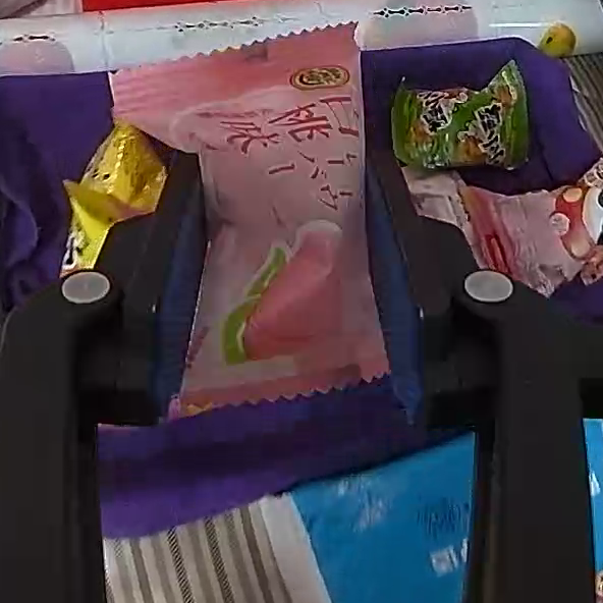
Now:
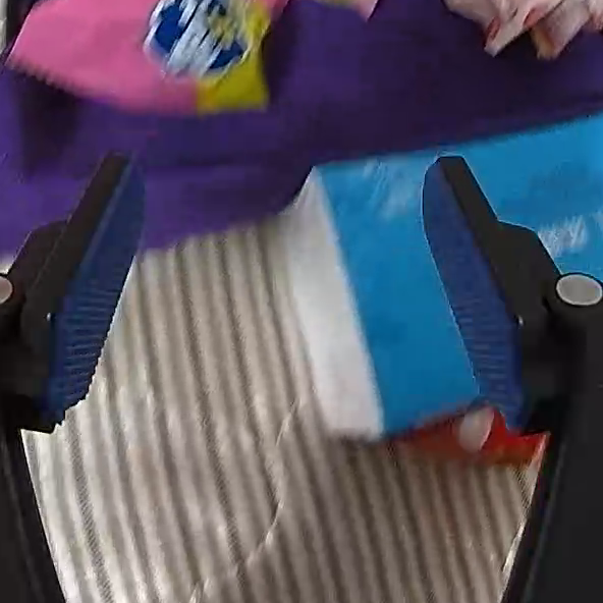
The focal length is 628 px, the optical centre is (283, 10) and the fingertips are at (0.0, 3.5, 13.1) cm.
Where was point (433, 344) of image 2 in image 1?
out of view
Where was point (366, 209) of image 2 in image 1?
[342, 524]
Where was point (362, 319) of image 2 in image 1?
out of view
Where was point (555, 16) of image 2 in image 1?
[531, 286]
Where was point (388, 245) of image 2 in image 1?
[364, 554]
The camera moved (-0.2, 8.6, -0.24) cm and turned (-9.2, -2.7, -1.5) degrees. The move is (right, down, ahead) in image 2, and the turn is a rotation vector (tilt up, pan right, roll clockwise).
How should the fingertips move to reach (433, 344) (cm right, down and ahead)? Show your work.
Match in image 1: out of view, so can't triangulate
Depth ≈ 16.1 cm
Right of the camera ≈ 4.4 cm
Down from the camera ≈ 9.8 cm
Offset = (right, down, depth) − fingertips = (4.4, 9.8, 16.1) − (0.0, 3.5, 13.1) = (4.4, 6.3, 3.0) cm
Would the fingertips close on that exact spot? no
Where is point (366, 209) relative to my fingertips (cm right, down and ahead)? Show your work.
Match in image 1: (342, 524)
Lens distortion: too large to triangulate
Depth ≈ 18.5 cm
Right of the camera ≈ 2.6 cm
Down from the camera ≈ 6.1 cm
Offset = (right, down, depth) − fingertips = (2.6, 6.1, 18.5) − (0.0, 3.5, 13.1) = (2.6, 2.6, 5.4) cm
Would the fingertips close on that exact spot? no
